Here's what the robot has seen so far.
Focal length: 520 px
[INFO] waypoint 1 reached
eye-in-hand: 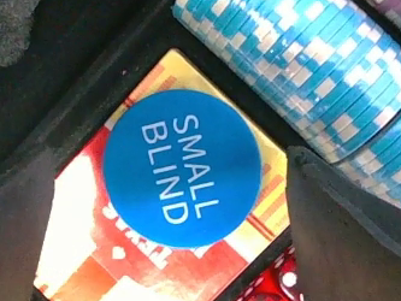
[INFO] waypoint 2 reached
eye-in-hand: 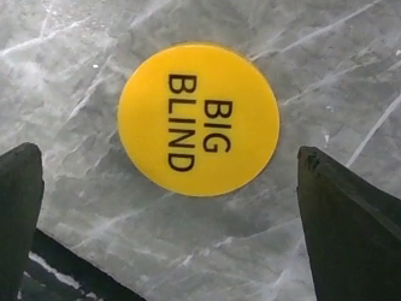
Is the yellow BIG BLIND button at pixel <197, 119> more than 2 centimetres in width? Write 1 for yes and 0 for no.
1
